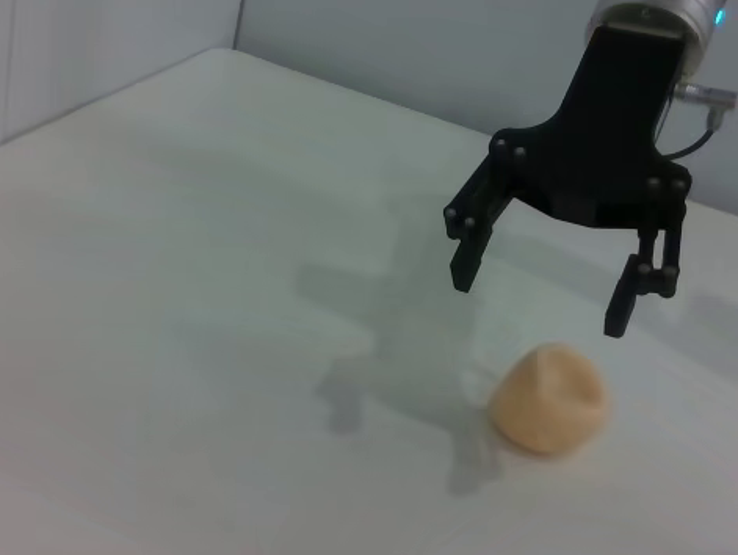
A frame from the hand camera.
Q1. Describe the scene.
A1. A black two-fingered robot gripper hangs over a plain white surface with pale walls behind it. A small, rounded tan object with a dent in it sits below the gripper. Soft shadows fall across the surface to the left of the object.

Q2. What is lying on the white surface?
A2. A rounded, tan object is lying on the white surface.

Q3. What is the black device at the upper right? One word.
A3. Gripper

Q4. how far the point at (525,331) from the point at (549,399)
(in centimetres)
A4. ~13.7 centimetres

